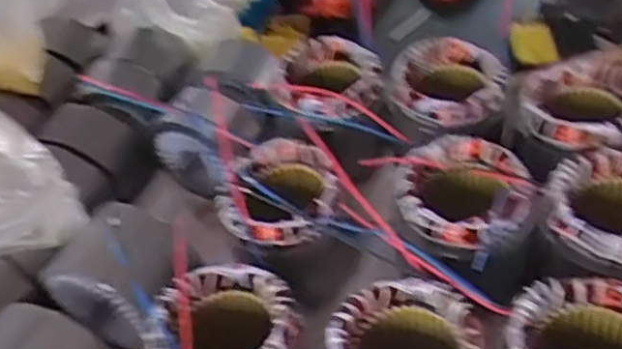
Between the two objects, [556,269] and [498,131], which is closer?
[556,269]

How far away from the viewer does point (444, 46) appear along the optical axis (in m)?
0.884

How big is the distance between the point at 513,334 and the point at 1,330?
510 millimetres

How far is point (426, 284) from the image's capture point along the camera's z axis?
0.617 m

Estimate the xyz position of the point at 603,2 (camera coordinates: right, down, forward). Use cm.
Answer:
(54.2, -31.9, 120.1)

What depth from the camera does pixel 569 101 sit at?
33.89 inches

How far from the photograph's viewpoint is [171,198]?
95.3 cm

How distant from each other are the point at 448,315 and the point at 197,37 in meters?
0.625

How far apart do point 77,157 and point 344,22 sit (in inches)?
24.05

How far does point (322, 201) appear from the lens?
71.3 centimetres

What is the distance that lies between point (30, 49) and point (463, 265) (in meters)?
0.717

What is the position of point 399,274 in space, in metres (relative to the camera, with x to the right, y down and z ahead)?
(0.091, 0.102, 0.664)

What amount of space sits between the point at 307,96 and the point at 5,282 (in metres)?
0.427

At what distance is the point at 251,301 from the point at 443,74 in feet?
1.387

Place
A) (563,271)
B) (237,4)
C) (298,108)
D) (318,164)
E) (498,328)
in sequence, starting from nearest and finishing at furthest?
(498,328) < (563,271) < (318,164) < (298,108) < (237,4)

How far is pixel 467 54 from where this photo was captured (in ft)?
2.878

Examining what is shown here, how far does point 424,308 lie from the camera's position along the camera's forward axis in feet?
2.074

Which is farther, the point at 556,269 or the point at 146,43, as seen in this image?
the point at 146,43

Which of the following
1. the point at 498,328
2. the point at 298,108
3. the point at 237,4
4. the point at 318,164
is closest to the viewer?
the point at 498,328

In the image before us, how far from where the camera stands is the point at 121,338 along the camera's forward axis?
761 mm

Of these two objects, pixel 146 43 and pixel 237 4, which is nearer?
pixel 146 43

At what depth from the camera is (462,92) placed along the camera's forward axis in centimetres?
88.7

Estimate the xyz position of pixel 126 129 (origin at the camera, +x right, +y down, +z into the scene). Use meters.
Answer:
(-0.256, -0.063, 0.901)
